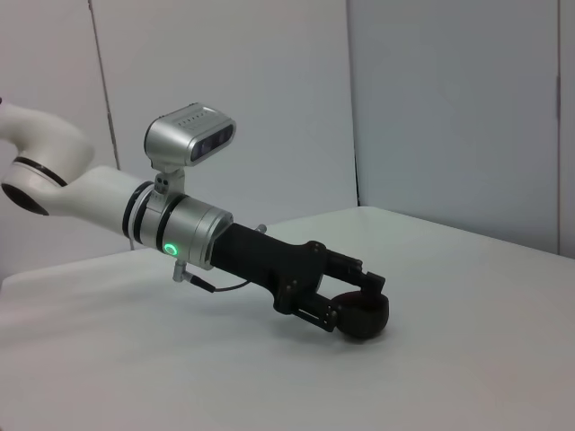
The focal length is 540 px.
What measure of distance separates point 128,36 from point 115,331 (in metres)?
0.41

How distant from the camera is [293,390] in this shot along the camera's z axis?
40.3 cm

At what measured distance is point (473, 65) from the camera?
69.7 cm

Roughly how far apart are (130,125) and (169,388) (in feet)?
1.47

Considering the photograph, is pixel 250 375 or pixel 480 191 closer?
pixel 250 375

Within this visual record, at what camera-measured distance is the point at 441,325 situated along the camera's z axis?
19.07 inches

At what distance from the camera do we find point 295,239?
2.624ft

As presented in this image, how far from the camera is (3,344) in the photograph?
529 millimetres

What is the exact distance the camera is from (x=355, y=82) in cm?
91.4

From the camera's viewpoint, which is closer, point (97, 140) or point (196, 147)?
point (196, 147)

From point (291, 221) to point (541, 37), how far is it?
45.5cm

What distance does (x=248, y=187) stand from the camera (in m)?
0.87

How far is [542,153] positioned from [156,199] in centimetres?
44.6

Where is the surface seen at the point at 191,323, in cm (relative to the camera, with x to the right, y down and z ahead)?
(-10.0, 10.5, 53.6)

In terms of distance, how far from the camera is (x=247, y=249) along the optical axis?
46.3cm

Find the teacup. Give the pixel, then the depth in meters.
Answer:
(367, 314), 0.453 meters

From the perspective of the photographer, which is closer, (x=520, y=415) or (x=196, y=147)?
(x=520, y=415)

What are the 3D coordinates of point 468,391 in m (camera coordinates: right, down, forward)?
(0.122, 0.122, 0.383)
